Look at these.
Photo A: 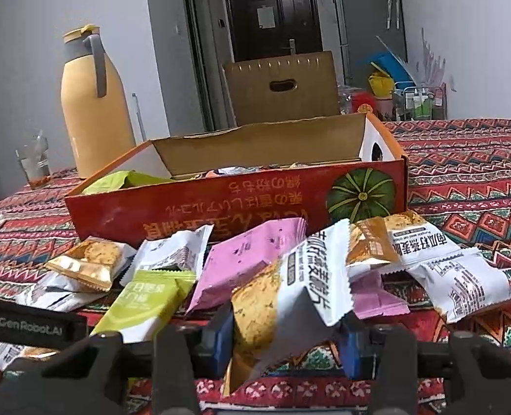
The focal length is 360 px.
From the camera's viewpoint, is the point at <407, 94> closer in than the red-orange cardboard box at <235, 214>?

no

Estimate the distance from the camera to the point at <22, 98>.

2.961 meters

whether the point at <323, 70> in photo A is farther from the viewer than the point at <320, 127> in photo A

yes

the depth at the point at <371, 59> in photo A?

2.628 meters

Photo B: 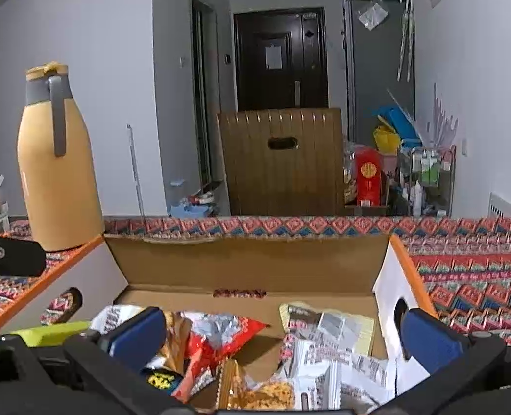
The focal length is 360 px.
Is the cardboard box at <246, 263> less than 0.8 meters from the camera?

yes

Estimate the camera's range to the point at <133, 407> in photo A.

0.169 meters

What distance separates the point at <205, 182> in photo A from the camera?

0.302 meters

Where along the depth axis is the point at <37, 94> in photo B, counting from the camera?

0.507 meters

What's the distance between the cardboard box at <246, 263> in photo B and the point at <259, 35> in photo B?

4.657 meters

